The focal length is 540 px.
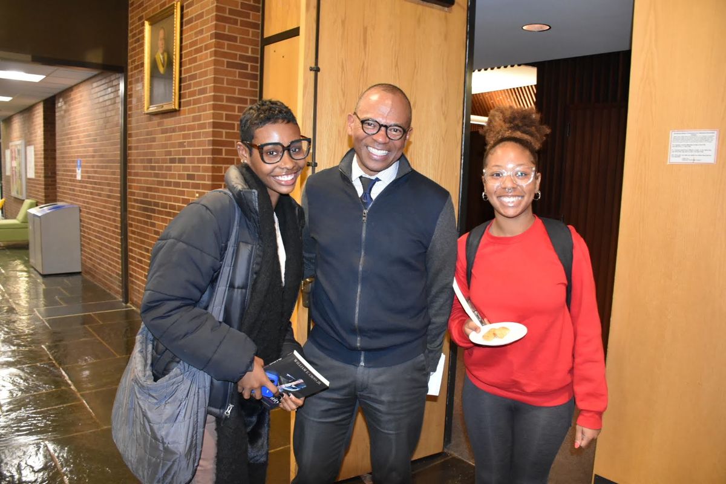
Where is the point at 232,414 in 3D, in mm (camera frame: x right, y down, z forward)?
(-394, 520, 1634)

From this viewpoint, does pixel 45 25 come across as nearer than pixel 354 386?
No

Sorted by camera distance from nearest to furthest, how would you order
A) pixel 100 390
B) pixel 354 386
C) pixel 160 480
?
1. pixel 160 480
2. pixel 354 386
3. pixel 100 390

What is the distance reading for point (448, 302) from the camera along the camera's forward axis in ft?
6.56

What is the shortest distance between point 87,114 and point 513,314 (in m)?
7.91

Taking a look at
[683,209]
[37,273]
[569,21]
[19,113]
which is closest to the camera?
[683,209]

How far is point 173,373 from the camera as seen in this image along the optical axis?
1506 millimetres

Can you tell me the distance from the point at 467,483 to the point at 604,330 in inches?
146

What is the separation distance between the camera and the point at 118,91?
6531mm

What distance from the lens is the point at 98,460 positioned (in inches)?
120

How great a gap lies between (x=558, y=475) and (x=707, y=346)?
4.14 feet

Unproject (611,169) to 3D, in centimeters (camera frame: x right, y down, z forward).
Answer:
(278, -81, 607)

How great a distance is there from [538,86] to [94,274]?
257 inches

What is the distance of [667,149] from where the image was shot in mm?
2342

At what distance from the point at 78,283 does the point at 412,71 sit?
6587 millimetres

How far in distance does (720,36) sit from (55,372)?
478 cm

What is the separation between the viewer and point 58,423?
3461mm

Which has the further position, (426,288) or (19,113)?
(19,113)

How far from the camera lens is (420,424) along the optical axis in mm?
1993

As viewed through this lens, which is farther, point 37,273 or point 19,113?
point 19,113

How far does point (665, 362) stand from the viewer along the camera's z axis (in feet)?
7.77

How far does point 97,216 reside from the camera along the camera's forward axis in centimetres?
752

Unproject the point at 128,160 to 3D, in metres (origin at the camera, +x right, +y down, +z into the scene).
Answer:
(-2.70, -0.94, 6.25)
